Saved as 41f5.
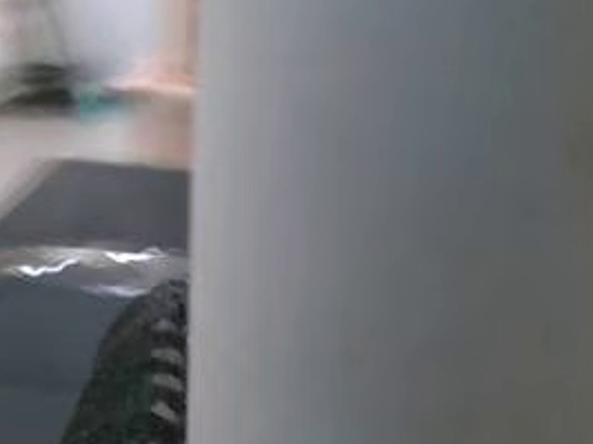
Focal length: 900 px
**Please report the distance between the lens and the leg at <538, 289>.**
54 mm

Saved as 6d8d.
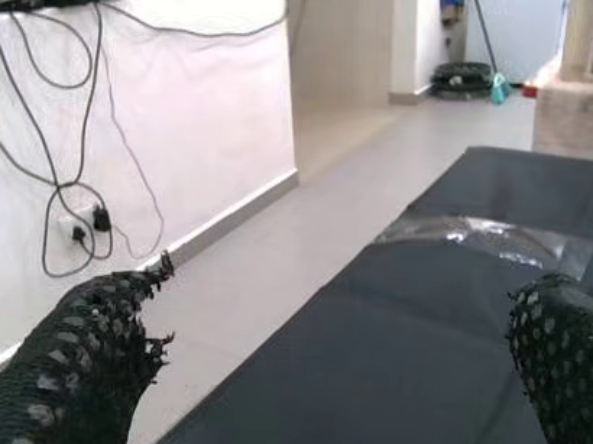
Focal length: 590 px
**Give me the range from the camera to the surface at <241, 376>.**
337 mm

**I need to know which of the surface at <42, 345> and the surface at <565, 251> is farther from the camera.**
the surface at <565, 251>

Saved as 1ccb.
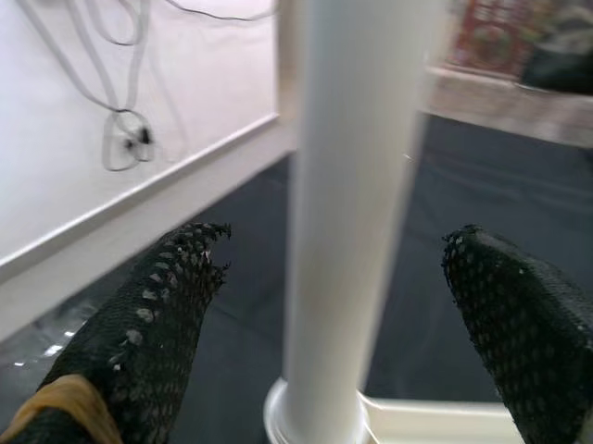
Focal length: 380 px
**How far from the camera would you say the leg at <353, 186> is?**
109 mm

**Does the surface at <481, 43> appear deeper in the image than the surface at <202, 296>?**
yes

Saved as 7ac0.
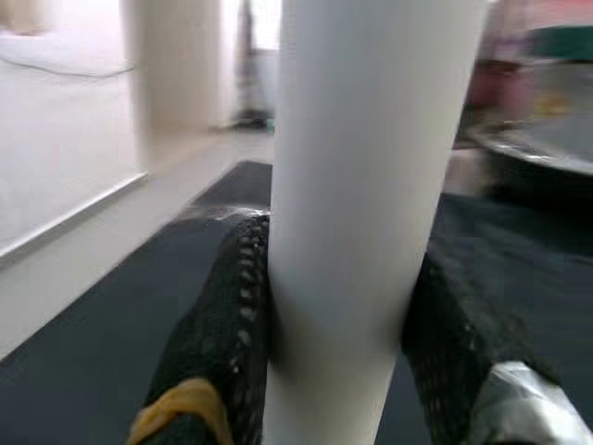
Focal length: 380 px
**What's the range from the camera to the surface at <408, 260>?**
68 mm

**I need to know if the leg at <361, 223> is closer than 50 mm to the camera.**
no

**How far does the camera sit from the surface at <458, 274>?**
70 mm

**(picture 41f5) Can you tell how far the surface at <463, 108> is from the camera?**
51 mm

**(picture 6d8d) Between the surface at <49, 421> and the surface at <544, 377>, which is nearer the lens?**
the surface at <49, 421>

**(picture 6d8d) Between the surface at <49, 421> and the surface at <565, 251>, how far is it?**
437 mm

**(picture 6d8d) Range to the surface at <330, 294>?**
403 mm

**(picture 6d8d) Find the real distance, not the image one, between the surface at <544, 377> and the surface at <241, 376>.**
268 mm

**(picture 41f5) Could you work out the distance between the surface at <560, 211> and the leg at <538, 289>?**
5 mm

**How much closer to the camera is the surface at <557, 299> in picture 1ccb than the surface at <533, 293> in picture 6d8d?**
27 mm

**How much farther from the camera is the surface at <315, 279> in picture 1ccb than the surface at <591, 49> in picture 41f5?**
81 mm

